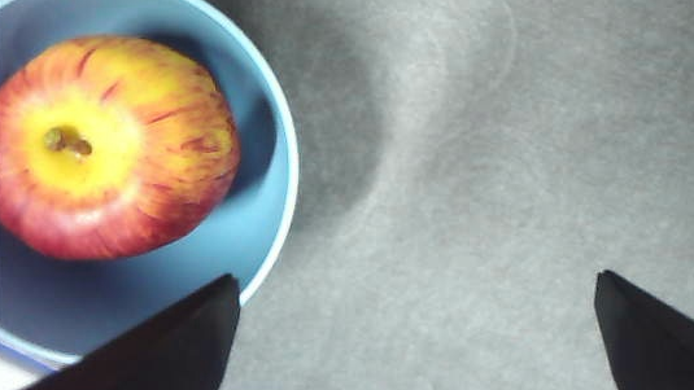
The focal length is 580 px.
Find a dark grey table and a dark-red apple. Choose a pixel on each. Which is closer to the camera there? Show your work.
Dark grey table: at (575, 36), depth ≈ 23.5 cm
Dark-red apple: at (109, 145), depth ≈ 17.1 cm
Depths: 17.1 < 23.5
Closer to the camera: dark-red apple
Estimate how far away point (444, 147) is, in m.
0.24
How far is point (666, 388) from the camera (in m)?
0.09
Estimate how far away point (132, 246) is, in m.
0.18
